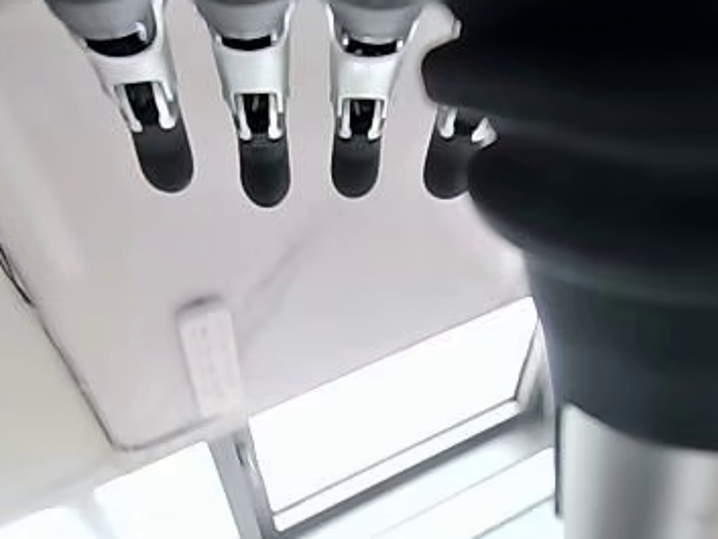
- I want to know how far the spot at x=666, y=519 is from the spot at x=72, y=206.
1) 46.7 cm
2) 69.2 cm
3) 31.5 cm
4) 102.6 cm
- 2) 69.2 cm
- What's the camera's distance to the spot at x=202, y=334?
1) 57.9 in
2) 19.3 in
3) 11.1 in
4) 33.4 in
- 4) 33.4 in
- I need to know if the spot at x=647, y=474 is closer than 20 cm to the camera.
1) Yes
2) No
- 1) Yes
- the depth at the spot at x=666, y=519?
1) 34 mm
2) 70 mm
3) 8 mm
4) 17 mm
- 2) 70 mm
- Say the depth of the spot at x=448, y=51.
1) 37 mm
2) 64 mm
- 2) 64 mm
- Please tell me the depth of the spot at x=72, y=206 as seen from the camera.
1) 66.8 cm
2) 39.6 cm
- 1) 66.8 cm
